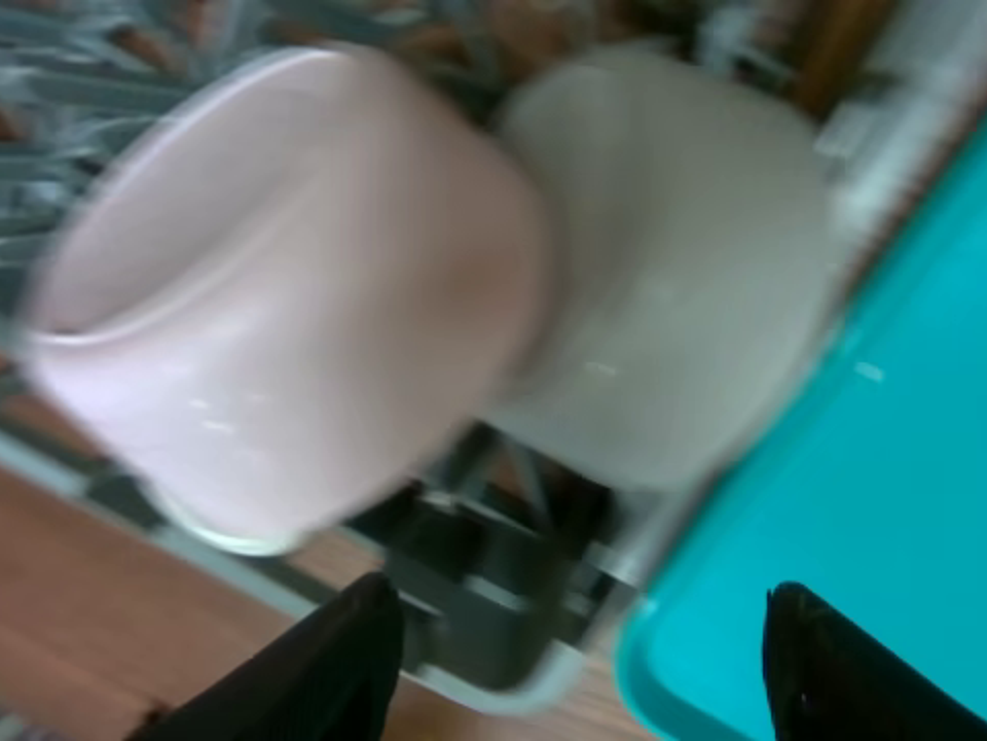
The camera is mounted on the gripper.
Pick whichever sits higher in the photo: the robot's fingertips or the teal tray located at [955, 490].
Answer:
In the photo, the teal tray located at [955, 490] appears higher than the robot's fingertips.
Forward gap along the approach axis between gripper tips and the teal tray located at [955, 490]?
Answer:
About 153 millimetres, forward only.
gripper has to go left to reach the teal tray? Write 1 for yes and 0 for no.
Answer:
0
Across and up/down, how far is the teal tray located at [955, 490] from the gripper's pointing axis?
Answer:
Move the gripper 153 millimetres right and 92 millimetres down.
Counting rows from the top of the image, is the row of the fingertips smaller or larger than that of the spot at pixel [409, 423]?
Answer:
The row number is larger for the fingertips.
